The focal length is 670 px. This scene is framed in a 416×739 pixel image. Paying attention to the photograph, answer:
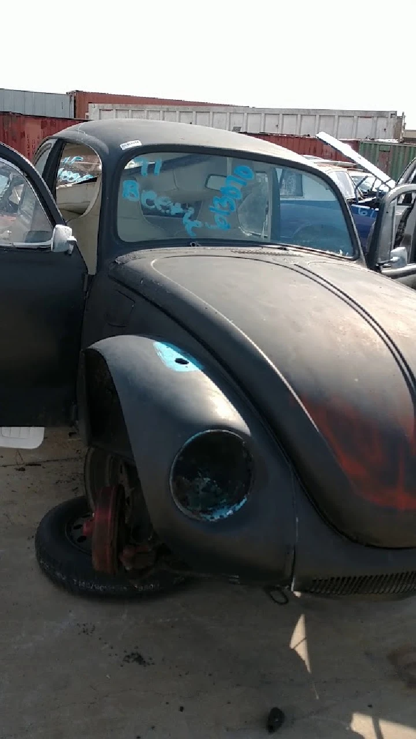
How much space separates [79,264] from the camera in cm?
308

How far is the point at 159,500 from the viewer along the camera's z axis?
6.46 feet

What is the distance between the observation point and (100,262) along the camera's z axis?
3.28m

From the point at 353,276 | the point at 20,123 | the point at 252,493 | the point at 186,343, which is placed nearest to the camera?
the point at 252,493

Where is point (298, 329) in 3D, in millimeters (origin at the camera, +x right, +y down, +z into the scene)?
(320, -140, 2385)

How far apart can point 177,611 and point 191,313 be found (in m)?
1.28

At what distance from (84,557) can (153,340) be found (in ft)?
3.61

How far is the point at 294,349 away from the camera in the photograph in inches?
89.9

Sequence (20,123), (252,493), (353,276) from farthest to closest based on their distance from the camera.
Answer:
(20,123)
(353,276)
(252,493)

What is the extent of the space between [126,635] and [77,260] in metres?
1.63

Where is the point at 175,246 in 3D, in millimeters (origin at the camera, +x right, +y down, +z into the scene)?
(-162, -622, 3400)

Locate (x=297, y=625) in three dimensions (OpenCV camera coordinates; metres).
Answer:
(0.37, 1.07, 2.82)

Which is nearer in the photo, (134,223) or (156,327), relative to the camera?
(156,327)

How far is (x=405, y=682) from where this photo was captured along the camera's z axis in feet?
8.25

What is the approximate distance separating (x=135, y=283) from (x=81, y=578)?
1.27 meters

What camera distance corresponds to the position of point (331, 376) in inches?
87.1

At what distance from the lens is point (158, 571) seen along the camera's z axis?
231 cm

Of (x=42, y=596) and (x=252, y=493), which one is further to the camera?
(x=42, y=596)

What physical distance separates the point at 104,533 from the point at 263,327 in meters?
0.89

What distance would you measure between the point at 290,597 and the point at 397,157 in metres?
19.5

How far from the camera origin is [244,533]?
1965 mm

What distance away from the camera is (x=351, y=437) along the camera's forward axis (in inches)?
82.5

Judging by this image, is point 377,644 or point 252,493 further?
point 377,644
